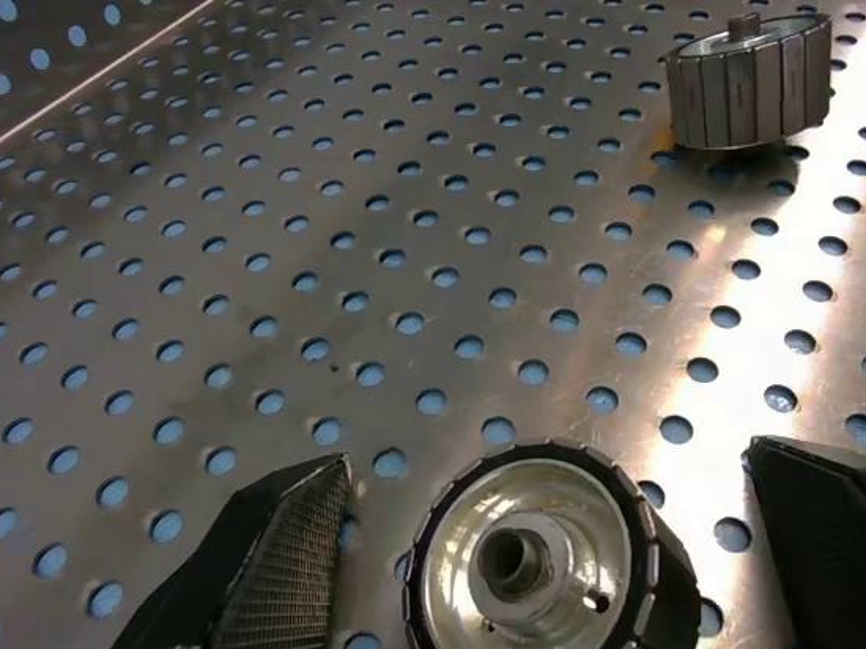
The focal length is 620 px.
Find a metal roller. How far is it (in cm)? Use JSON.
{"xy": [747, 85], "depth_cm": 14.2}
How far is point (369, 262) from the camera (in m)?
0.152
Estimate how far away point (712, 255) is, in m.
0.140
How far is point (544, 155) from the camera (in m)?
0.170
